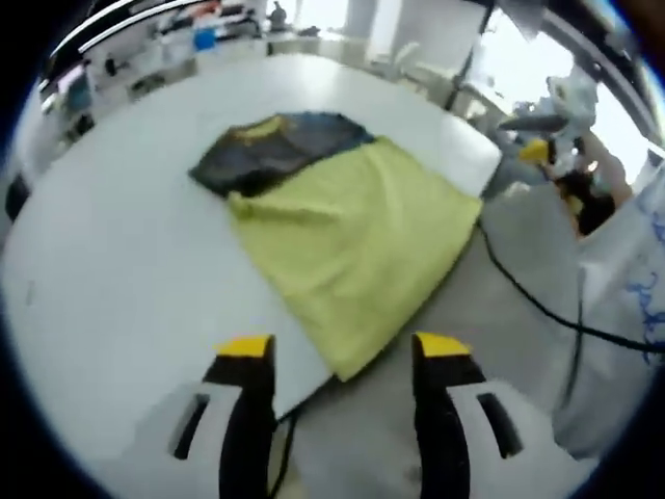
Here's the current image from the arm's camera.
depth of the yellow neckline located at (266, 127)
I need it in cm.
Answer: 36.6 cm
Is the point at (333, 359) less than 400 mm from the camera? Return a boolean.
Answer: true
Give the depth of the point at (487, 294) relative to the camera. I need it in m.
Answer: 0.261 m
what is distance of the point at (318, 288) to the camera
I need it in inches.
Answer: 8.7 in
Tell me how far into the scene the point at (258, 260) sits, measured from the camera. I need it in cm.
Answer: 22.8 cm
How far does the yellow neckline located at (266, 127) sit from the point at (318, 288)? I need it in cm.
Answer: 32.8 cm
